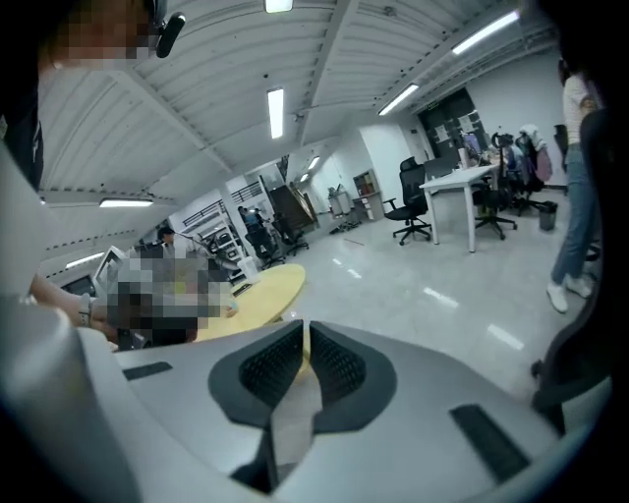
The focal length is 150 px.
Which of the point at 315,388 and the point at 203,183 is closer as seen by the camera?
the point at 315,388

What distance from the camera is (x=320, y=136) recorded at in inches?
138.42

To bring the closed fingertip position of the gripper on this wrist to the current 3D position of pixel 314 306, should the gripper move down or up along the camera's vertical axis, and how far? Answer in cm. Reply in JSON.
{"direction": "down", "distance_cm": 52.3}

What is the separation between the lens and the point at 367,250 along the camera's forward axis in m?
2.249

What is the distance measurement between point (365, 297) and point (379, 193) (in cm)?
303.7

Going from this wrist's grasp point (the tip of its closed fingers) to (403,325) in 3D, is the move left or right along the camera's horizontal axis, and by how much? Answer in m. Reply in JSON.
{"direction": "right", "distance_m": 0.653}

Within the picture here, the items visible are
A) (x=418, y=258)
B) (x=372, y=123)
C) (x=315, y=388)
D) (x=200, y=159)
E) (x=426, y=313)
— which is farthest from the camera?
(x=372, y=123)

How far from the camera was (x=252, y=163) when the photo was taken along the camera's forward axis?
334.6cm

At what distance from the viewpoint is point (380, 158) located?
3.106m

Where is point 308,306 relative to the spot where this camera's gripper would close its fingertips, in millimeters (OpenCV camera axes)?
(-1, 542, 1445)

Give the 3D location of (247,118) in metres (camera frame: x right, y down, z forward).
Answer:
(-1.022, -2.202, 1.888)

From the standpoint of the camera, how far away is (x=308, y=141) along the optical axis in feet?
11.618

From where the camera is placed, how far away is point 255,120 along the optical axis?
2.022m

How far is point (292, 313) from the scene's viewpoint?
1.524 metres

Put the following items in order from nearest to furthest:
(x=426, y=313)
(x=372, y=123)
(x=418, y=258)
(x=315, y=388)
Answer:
(x=315, y=388) → (x=426, y=313) → (x=418, y=258) → (x=372, y=123)

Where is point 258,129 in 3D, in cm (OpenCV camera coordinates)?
(-95.9, -234.8, 233.0)

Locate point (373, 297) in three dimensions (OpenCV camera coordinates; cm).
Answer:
(58.9, 42.0, 125.7)

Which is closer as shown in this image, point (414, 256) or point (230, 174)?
point (414, 256)

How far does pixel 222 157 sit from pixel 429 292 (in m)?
4.052

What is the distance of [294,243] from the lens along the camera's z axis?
370.6 centimetres

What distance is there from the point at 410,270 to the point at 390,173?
2.993m

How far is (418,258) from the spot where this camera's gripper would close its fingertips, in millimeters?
1816

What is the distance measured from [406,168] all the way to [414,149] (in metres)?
2.539

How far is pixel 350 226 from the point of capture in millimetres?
3817

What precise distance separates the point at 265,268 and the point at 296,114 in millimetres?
3397

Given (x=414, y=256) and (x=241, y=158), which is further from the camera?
(x=241, y=158)

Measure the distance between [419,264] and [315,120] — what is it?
3.461 m
